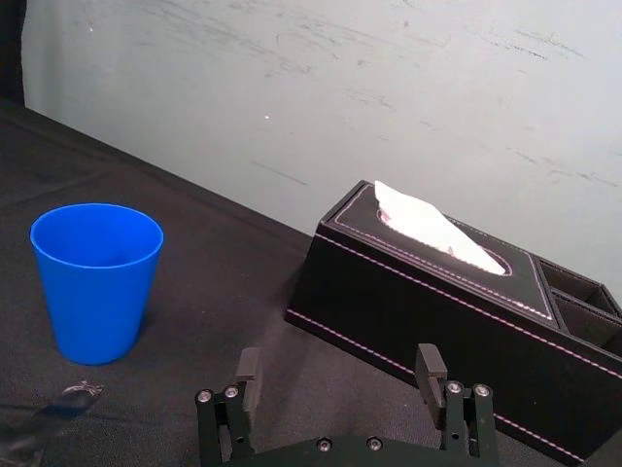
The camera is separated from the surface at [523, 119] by 54.7 cm.
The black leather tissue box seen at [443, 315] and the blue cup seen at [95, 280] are 21.3 cm apart.
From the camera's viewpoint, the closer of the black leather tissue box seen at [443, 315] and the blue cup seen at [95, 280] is the blue cup.
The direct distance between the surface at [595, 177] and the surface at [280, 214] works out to 51.2 cm.
